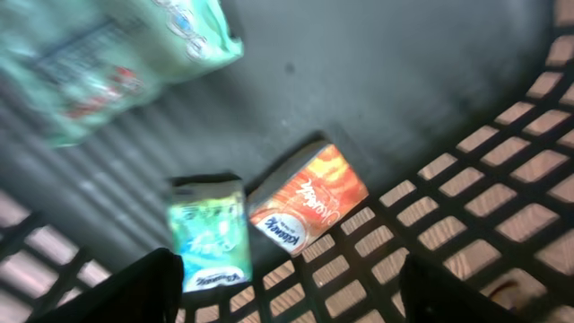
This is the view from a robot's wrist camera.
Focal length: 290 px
- If the green tissue pack seen at (208,235) were nudged slightly to the right from the camera's view, would the green tissue pack seen at (208,235) and the larger teal pack seen at (108,54) end up closer together or further apart?
- Further apart.
- Someone meant to say 'the right one' of the larger teal pack seen at (108,54) and the green tissue pack seen at (208,235), as the camera sees them, but said 'the left one' by mistake. Which did they intend, the larger teal pack seen at (108,54) or the green tissue pack seen at (208,235)?
- The green tissue pack.
- Measuring distance in pixels from the image's bottom edge, which of the orange tissue pack seen at (308,196) or the larger teal pack seen at (108,54) is closer?
- The orange tissue pack.
